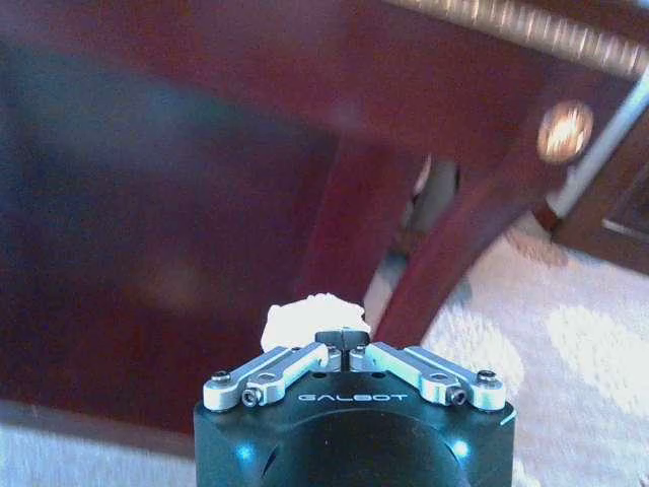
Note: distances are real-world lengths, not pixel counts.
The distance separating pixel (632, 260) and pixel (181, 30) is roughly 192.7 centimeters.
The camera's distance to pixel (394, 162) is greater than its distance to pixel (432, 76) by 33.3 centimeters.
The camera depth at pixel (181, 30) is 28.3 centimeters.
Of pixel (458, 54) and pixel (632, 260), the shallower in depth is pixel (458, 54).
A string stretched from pixel (432, 76) to pixel (214, 37) would measure 16.4 centimeters.
The z-distance from the camera to pixel (214, 37) is 28.5 centimeters.
In this image, the depth of pixel (258, 67) is roughly 29.7 centimeters.
